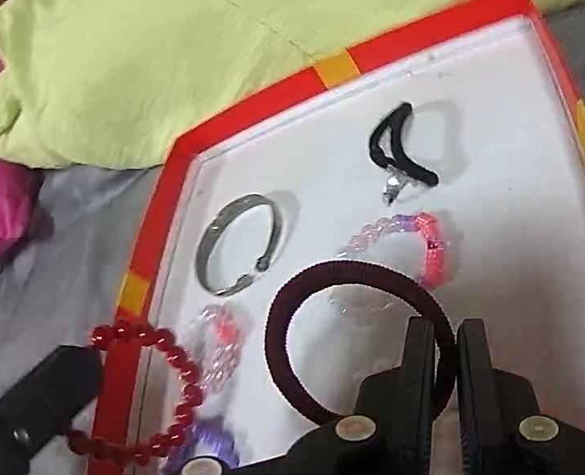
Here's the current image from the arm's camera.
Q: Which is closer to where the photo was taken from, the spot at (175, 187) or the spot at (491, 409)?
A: The spot at (491, 409)
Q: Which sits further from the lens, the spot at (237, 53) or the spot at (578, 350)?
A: The spot at (237, 53)
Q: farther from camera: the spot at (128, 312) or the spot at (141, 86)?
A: The spot at (141, 86)
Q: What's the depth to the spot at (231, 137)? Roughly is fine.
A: 14 inches
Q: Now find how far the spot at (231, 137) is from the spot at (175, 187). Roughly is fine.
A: 2 inches
